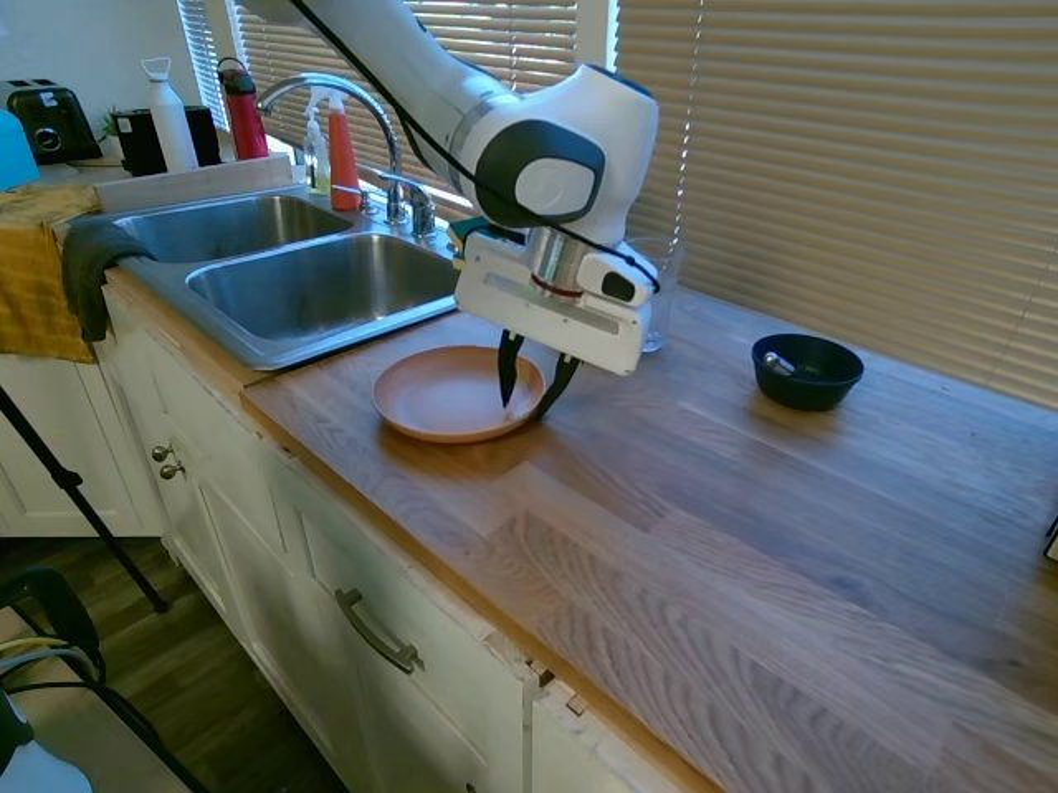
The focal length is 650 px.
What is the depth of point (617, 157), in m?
0.521
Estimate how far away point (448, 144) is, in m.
0.506
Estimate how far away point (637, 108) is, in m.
0.506
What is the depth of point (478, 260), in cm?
62.9
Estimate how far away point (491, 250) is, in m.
0.622
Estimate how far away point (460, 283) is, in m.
0.648
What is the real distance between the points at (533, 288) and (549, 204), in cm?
13.5
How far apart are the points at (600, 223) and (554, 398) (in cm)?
19.8
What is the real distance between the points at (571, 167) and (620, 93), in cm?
7.3
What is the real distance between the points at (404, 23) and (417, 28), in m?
0.014
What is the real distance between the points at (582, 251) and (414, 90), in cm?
19.0
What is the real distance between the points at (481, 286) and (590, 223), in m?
0.138
